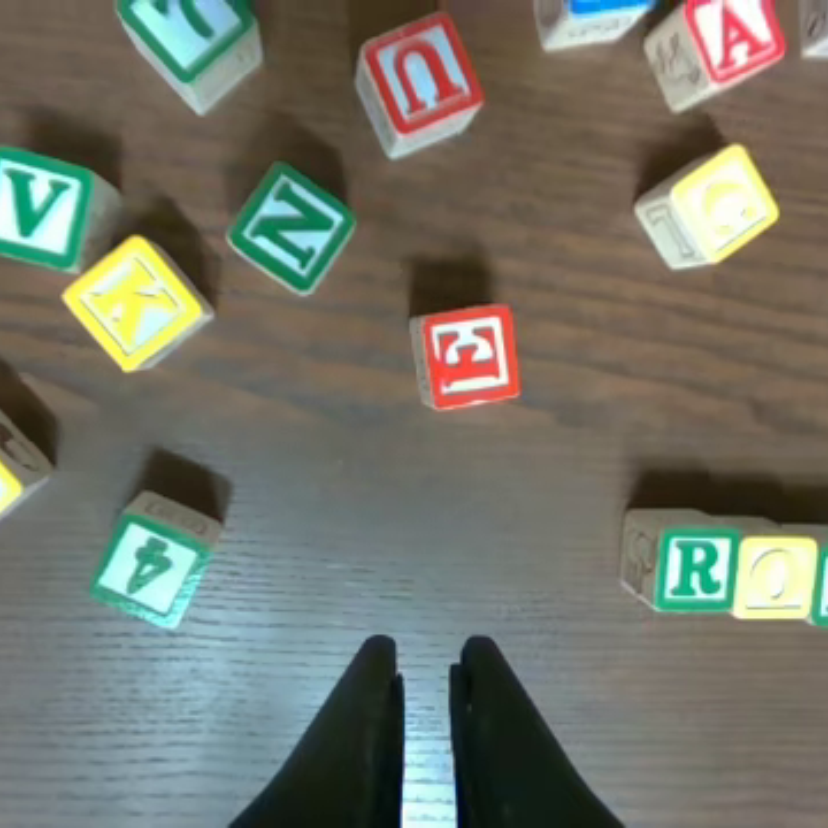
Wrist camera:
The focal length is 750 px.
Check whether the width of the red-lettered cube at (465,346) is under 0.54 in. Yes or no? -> no
